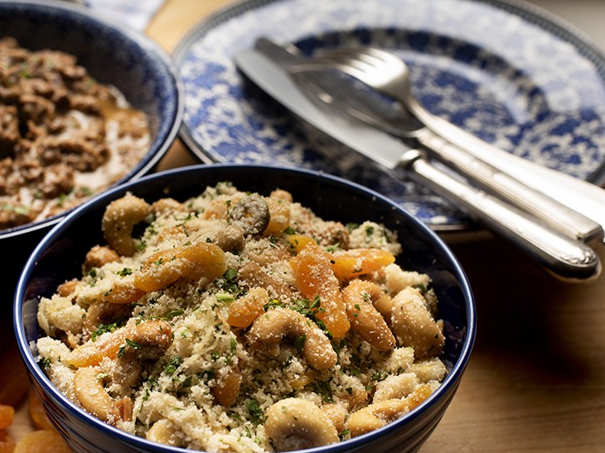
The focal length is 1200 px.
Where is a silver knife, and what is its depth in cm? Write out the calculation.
Position in the image: (423, 171)
Edge pixels: (234, 60), (595, 276)
Size in the image = √((595 - 234)² + (276 - 60)²) = 421 px
Physical size ≈ 18.4 cm
Depth = focal length · physical size / size in the image = 1200 · 18.4 / 421 = 52.4 cm
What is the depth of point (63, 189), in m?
0.531
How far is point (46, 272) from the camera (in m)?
0.443
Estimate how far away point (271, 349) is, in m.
0.394
